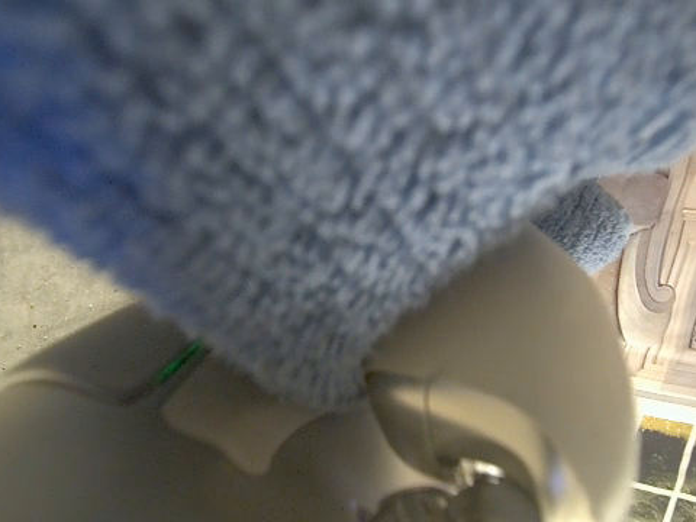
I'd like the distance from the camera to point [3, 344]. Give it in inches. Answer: 17.2 in
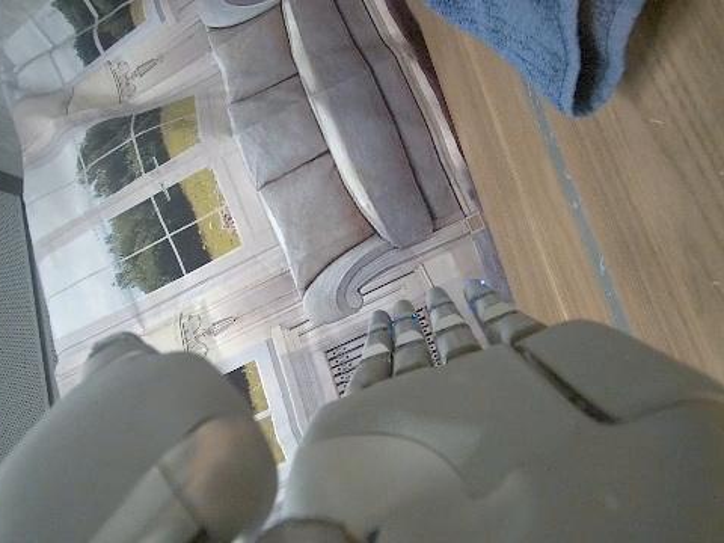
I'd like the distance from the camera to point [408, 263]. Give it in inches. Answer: 21.9 in
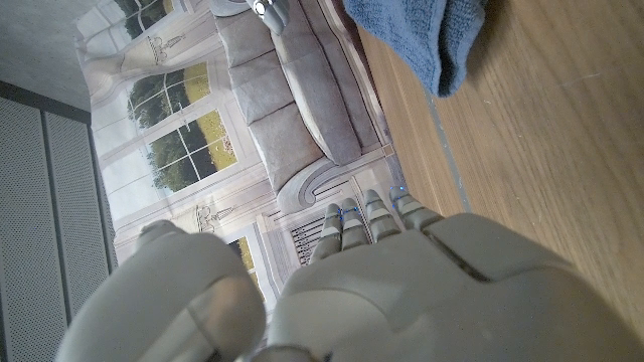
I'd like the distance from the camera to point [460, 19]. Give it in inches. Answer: 5.9 in
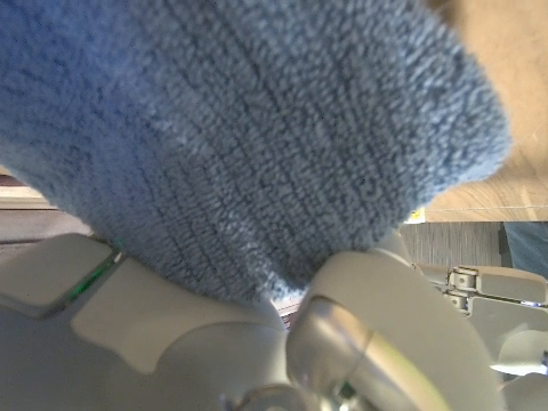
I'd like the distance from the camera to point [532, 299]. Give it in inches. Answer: 10.2 in
